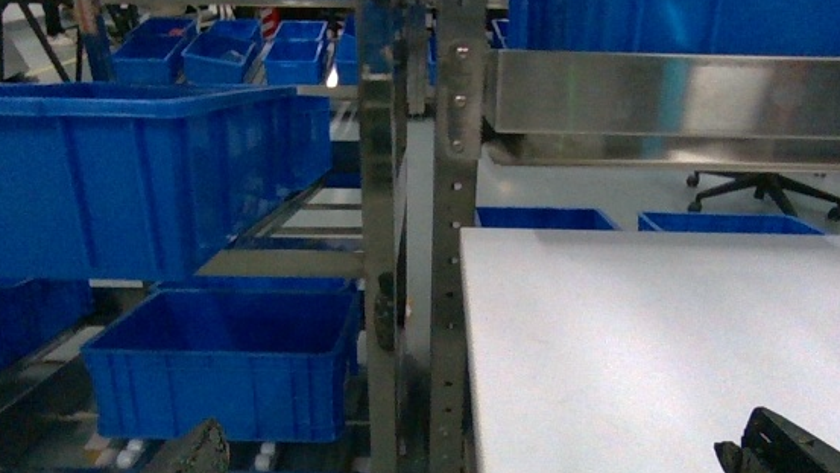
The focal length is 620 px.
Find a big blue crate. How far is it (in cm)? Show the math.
Pixel: (257, 362)
Endpoints: (87, 362), (346, 368)
Span in pixels = √((346 - 87)² + (368 - 362)²) = 259 px
Physical span ≈ 42.4 cm
Distance from the camera = focal length · physical span / span in pixels = 620 · 42.4 / 259 = 101.5 cm
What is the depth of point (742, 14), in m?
0.517
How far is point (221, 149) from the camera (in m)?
0.686
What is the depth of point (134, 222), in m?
0.581
